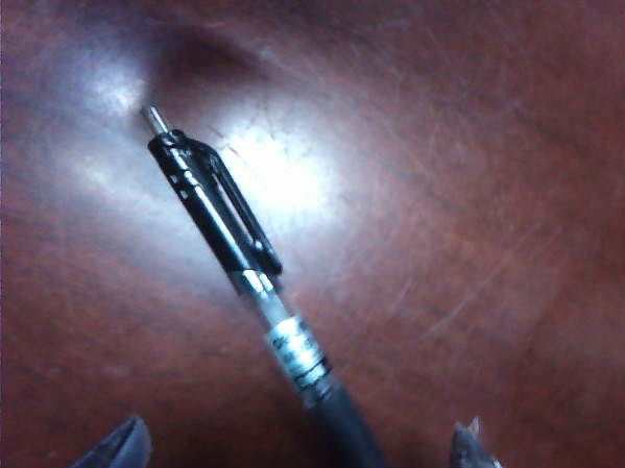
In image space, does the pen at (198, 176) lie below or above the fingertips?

above

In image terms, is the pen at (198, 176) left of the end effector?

yes

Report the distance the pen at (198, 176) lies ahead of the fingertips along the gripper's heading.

6.1 centimeters

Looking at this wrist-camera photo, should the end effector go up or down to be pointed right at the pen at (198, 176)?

up

